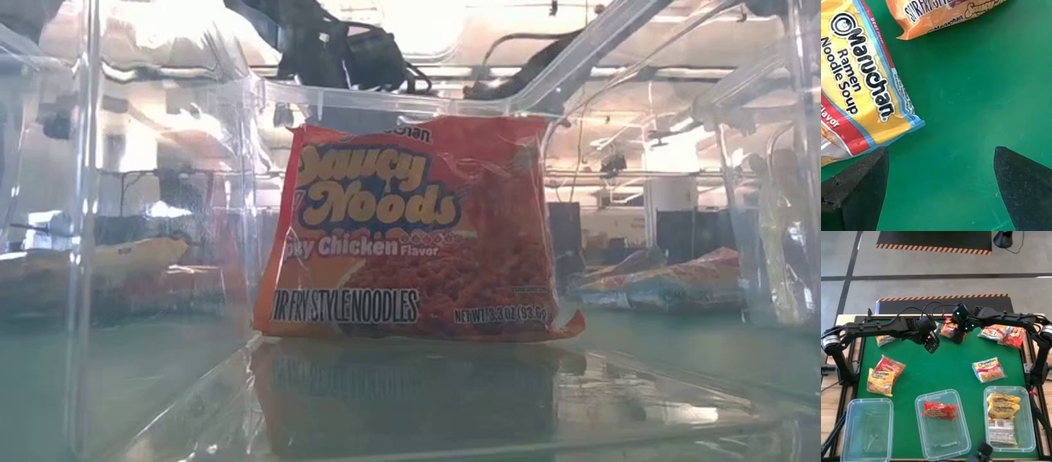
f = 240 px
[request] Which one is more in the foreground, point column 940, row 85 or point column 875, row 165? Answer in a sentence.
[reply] I'd say point column 875, row 165.
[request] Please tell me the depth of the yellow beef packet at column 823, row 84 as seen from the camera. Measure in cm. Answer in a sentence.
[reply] That's 17.9 cm.
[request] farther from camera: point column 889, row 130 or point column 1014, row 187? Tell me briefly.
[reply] Farther: point column 889, row 130
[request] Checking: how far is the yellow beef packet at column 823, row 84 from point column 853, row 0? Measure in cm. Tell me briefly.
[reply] Roughly 7.3 cm.
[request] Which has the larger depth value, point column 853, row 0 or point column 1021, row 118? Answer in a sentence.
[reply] Point column 1021, row 118 lies farther out.
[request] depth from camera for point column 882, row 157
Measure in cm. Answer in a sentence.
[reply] I'd estimate 9.3 cm.
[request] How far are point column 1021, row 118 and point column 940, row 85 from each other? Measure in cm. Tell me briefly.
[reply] 7.9 cm
